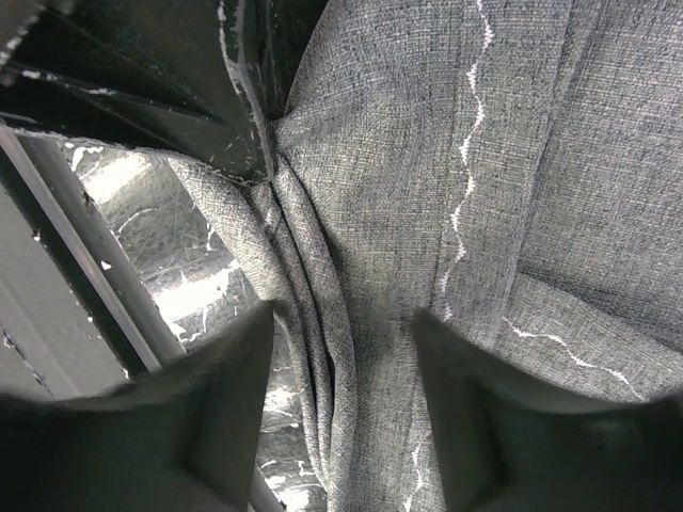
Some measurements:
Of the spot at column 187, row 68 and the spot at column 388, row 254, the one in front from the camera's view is the spot at column 187, row 68.
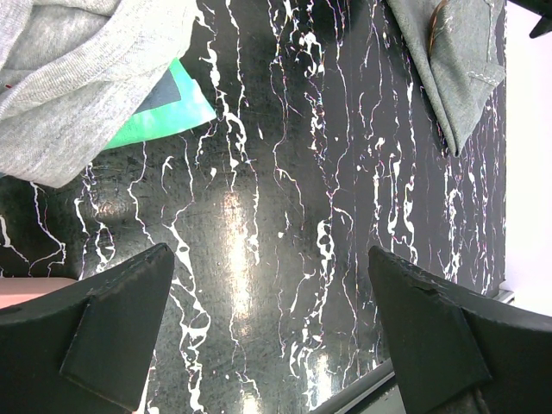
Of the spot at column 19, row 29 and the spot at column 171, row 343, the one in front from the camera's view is the spot at column 19, row 29.
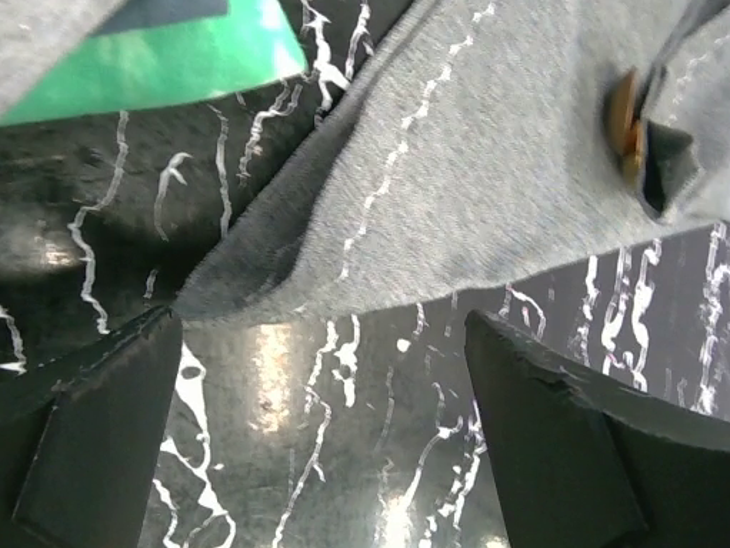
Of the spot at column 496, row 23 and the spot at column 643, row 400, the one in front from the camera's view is the spot at column 643, row 400.
